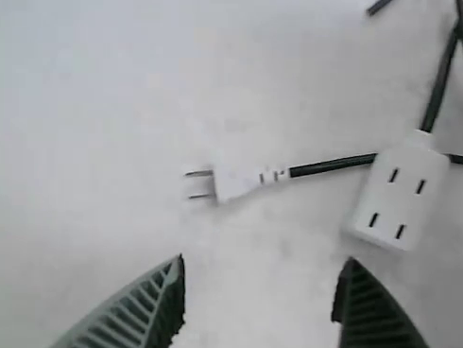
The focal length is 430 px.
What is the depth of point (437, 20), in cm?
21.7
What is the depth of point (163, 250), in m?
0.232
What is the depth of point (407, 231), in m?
0.207
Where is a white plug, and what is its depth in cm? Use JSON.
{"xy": [390, 217], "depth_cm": 20.9}
